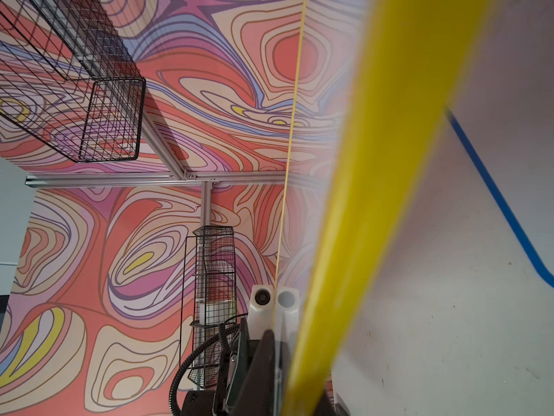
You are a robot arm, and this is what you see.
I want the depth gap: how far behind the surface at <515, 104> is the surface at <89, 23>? Around 20.1 cm.
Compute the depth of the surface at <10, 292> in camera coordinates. Around 71.7 cm.
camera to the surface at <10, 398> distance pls Around 63.8 cm.
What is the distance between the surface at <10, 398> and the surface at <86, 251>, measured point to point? Around 37.3 cm.
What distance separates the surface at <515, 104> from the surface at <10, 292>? Around 114.5 cm.
